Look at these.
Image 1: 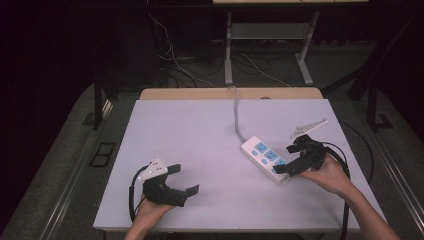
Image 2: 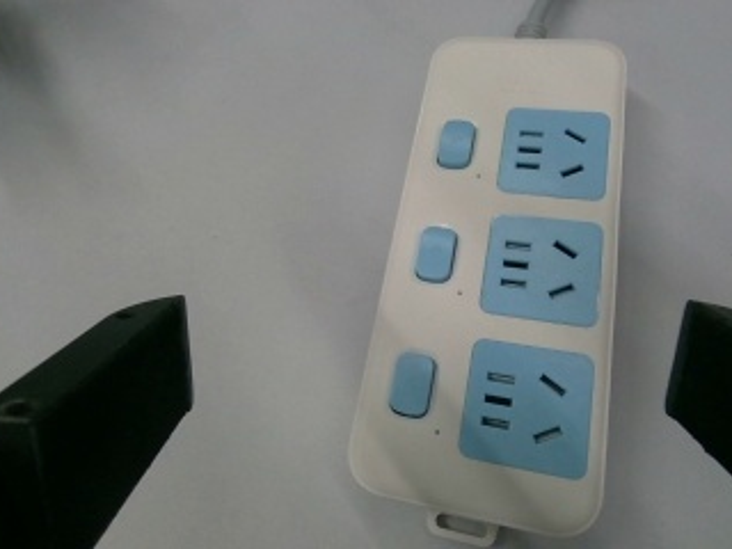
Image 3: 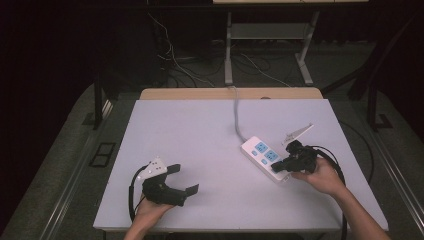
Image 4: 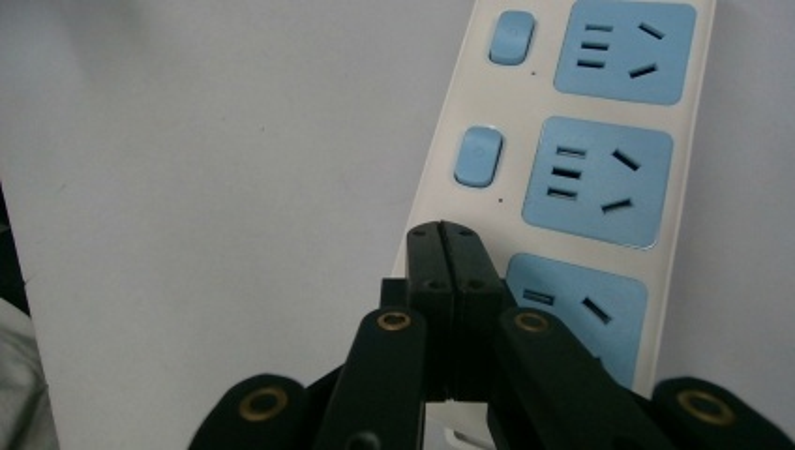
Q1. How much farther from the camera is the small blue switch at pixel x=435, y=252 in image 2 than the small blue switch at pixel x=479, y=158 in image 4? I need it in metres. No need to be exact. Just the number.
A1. 0.04

